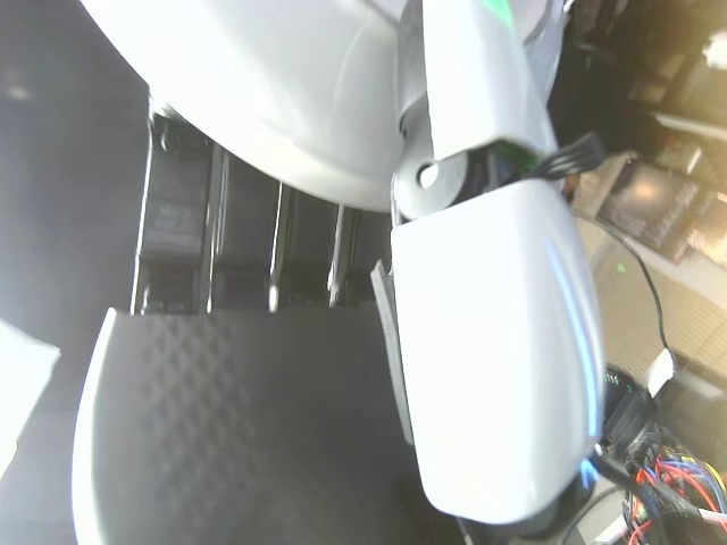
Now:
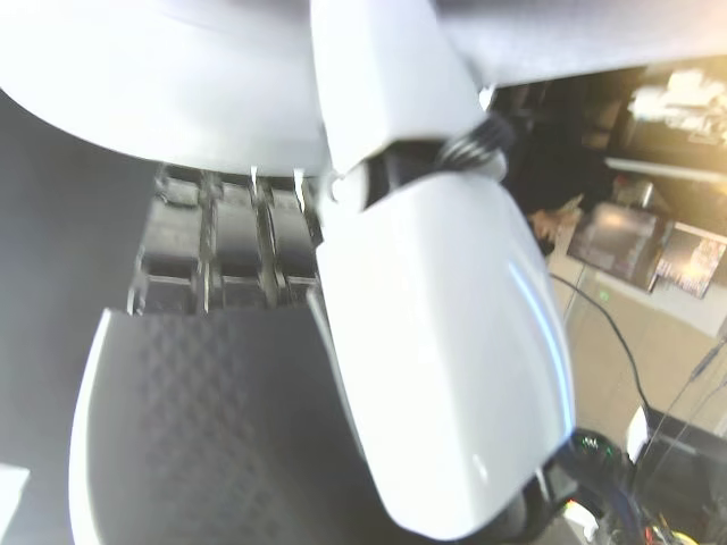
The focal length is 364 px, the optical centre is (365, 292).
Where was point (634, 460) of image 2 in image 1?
[655, 396]
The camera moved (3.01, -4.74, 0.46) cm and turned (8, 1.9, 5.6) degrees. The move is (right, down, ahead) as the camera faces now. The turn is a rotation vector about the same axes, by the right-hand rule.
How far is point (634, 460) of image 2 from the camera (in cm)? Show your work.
Match in image 1: (655, 396)
Lens distortion: too large to triangulate
Estimated depth ≈ 40.9 cm
